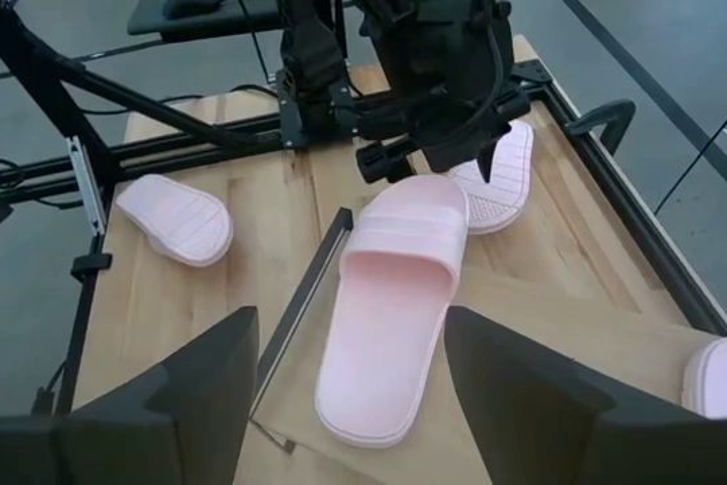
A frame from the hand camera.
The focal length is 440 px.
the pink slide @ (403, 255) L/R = right
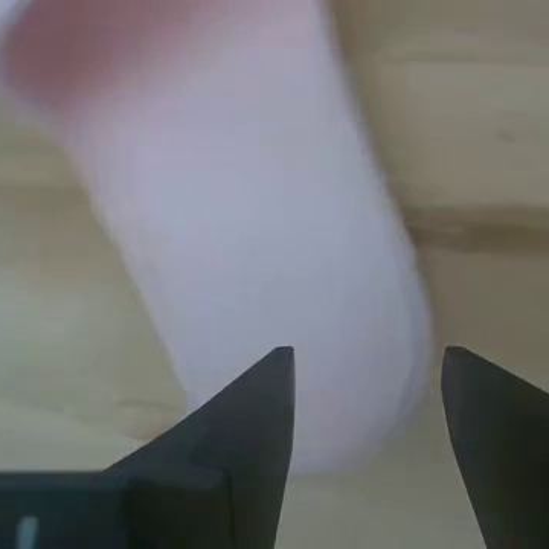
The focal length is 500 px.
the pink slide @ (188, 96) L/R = left
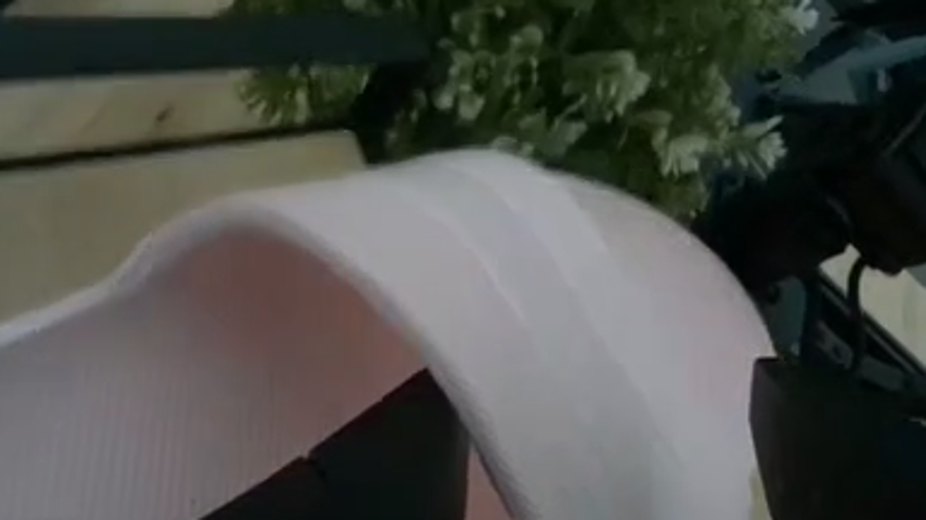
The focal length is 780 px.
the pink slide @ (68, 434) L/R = left
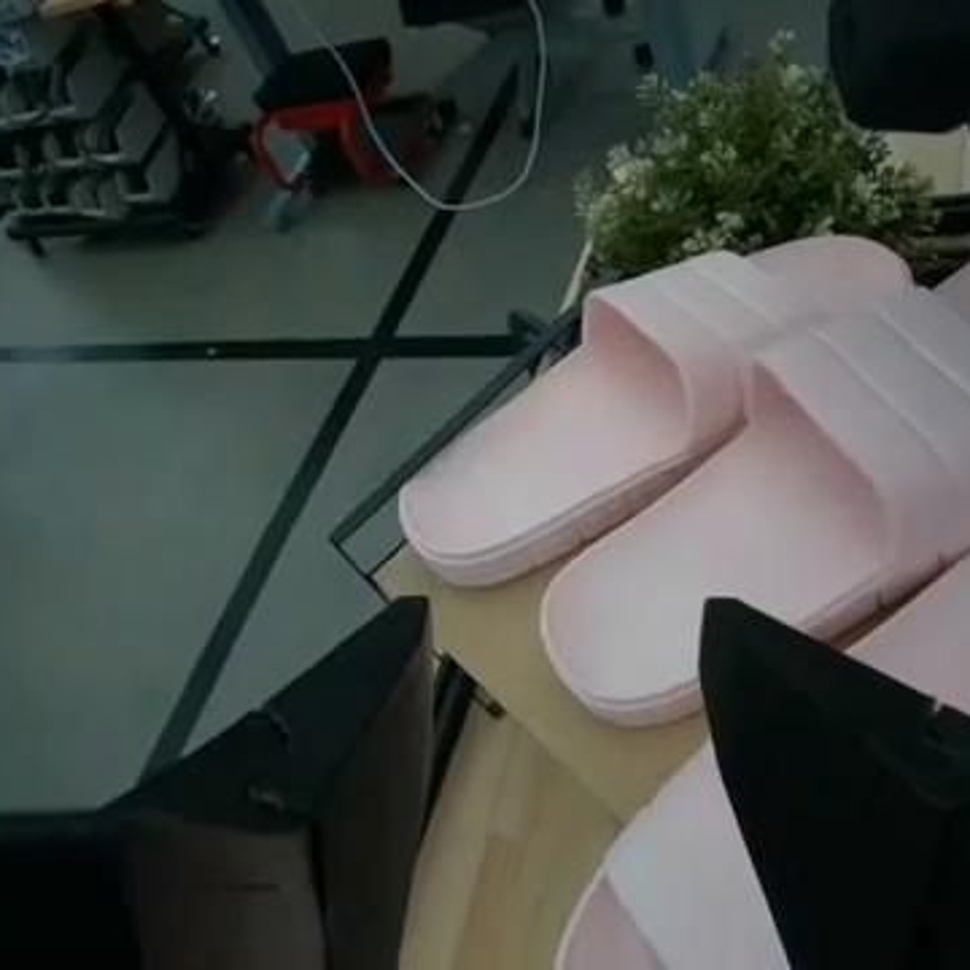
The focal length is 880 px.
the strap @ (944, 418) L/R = right
